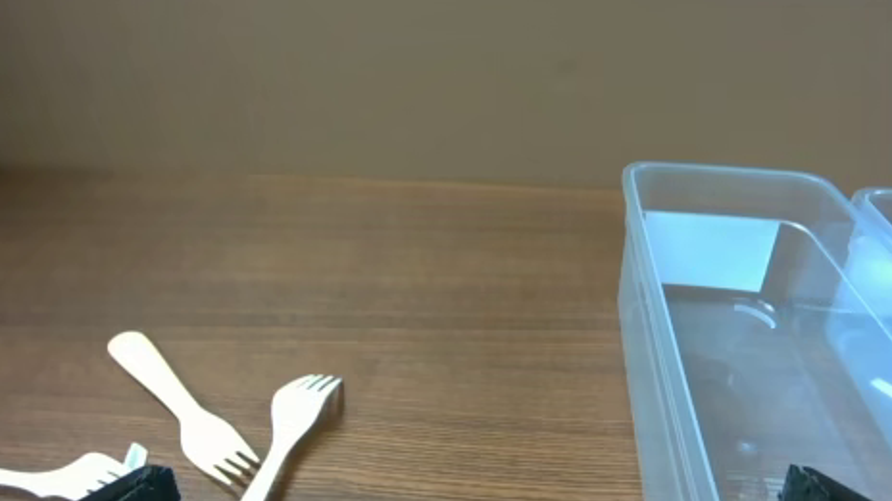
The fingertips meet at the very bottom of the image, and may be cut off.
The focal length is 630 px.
In which direction and by how much should the end effector translate sideways to align with the white plastic fork near (298, 400)? A rough figure will do.
4 inches to the left
What is the projected distance from the fingertips to the white plastic fork near (298, 400) along the approach direction? A rough figure will do.
8 inches
